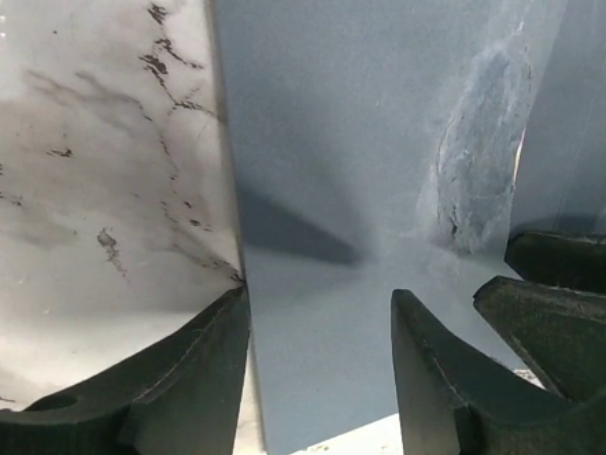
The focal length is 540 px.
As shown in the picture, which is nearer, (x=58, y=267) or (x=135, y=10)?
(x=135, y=10)

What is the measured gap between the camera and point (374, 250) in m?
0.159

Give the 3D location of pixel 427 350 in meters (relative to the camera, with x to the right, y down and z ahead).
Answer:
(0.022, 0.022, 0.095)

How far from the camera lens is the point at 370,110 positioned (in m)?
0.133

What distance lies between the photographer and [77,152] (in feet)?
0.383

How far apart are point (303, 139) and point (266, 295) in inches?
1.91

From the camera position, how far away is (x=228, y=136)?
125mm

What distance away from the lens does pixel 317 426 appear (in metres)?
0.199

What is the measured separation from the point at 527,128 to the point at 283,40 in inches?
3.09

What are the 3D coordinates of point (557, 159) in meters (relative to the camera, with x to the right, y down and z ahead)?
(0.080, -0.021, 0.163)

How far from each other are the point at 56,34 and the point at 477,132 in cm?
10.4

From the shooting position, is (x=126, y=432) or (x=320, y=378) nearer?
(x=126, y=432)

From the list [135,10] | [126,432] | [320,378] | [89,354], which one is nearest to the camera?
[126,432]

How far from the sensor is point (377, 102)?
0.433 ft

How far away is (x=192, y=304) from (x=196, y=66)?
2.58 inches

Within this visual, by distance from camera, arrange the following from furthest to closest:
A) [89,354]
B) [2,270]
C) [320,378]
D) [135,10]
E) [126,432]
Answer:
[320,378]
[89,354]
[2,270]
[135,10]
[126,432]

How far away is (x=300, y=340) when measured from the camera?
6.71 inches

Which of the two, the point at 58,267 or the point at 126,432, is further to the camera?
the point at 58,267

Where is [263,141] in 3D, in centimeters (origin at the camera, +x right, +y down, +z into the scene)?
(-0.9, -2.0, 12.9)

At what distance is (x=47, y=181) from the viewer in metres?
0.118

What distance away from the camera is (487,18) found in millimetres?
129

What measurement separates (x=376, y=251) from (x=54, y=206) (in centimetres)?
8.6

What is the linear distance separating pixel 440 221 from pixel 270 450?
0.349ft
